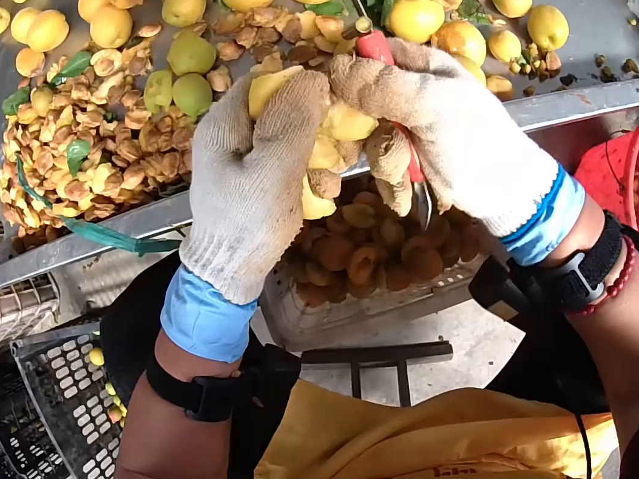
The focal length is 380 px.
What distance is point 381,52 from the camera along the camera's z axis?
18.8 cm

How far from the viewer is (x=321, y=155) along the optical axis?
0.20 metres

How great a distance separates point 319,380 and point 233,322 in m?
0.63

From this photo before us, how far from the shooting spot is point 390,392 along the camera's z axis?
0.76 m

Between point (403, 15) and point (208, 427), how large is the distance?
0.37m

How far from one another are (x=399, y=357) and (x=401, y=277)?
0.871 feet

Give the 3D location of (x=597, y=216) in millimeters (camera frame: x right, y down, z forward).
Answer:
(167, -12, 179)

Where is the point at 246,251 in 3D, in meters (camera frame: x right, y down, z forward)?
(-0.038, 0.007, 0.196)

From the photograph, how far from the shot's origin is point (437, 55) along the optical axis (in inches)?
7.46

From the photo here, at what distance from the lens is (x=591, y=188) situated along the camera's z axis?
1.963 ft

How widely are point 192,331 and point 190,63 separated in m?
0.25

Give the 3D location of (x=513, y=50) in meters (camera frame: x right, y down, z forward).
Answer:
(0.185, -0.176, 0.285)

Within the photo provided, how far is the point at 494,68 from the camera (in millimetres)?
318

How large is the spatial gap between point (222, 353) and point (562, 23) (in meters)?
0.42

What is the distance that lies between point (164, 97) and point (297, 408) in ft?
1.09

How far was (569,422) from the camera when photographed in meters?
0.26

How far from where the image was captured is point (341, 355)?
29.35 inches

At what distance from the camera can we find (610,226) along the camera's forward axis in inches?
7.15
